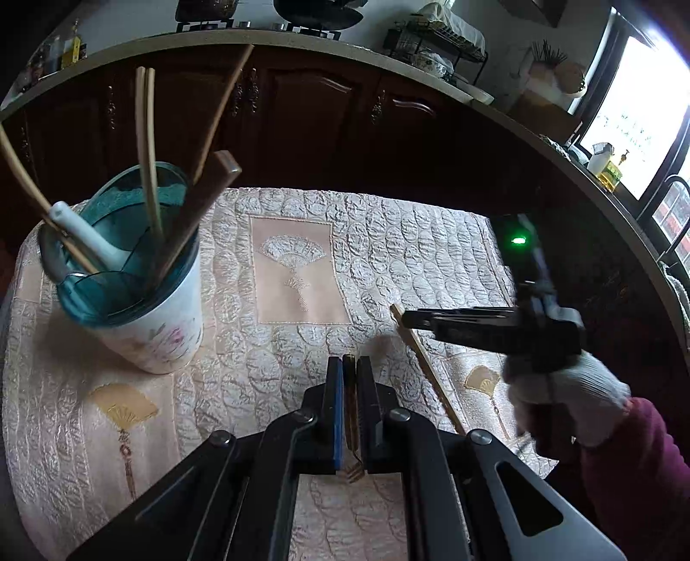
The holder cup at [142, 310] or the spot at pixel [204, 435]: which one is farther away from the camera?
The spot at pixel [204, 435].
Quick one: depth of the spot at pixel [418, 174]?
39.0 in.
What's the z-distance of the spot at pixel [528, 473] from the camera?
1.9 in.
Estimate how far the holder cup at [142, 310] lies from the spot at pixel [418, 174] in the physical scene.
43.3 in.
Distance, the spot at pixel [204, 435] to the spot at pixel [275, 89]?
32.0 in.
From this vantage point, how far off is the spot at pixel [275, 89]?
22.3 in.
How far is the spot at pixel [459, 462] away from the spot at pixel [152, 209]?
9.1 in.
